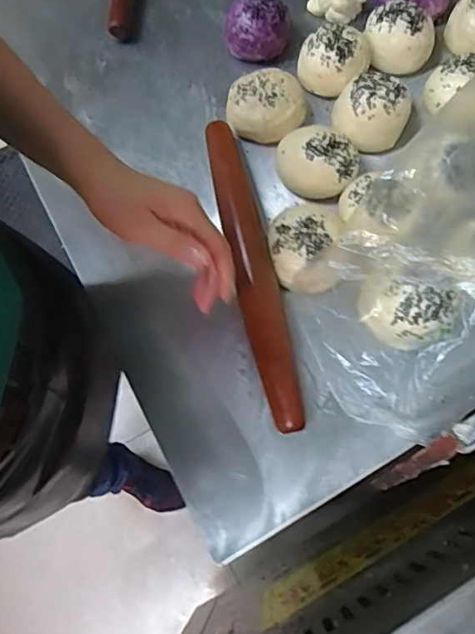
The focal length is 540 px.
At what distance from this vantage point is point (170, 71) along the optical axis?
26.82 inches

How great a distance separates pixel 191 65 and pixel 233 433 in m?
0.468

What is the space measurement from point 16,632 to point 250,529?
1.111 meters

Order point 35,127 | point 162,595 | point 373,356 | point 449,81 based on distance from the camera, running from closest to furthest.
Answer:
1. point 35,127
2. point 373,356
3. point 449,81
4. point 162,595

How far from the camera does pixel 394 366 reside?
529 mm

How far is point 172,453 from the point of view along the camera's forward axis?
0.545 m

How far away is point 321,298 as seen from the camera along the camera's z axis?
56.7 cm

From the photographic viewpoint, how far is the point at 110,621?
4.359 feet

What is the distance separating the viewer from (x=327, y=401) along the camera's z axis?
21.28 inches

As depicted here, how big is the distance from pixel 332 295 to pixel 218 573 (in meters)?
0.991

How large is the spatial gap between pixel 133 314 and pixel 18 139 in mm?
219

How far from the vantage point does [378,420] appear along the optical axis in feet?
1.708

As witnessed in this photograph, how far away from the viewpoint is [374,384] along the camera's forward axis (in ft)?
1.748

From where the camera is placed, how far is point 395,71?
2.106 ft

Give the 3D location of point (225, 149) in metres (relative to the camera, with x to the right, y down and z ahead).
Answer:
(-0.012, -0.184, 0.585)

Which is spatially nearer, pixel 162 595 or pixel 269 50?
pixel 269 50

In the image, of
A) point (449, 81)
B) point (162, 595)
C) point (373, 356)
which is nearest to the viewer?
point (373, 356)

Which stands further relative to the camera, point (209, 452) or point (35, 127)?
point (209, 452)

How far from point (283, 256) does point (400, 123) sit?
21.3 centimetres

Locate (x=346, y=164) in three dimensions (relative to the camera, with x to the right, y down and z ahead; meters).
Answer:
(0.119, -0.167, 0.578)

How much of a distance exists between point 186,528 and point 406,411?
978mm

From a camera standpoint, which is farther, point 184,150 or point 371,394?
point 184,150

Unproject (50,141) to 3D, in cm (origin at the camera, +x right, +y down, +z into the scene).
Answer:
(-14.1, -13.3, 40.5)
